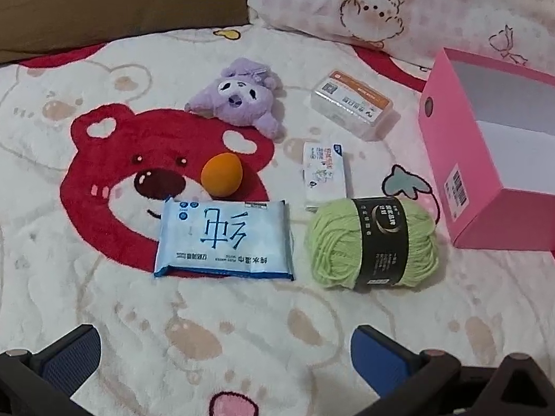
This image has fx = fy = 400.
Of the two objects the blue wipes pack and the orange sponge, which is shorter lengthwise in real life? The orange sponge
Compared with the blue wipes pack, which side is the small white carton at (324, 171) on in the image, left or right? Right
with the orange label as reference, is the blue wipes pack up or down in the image Down
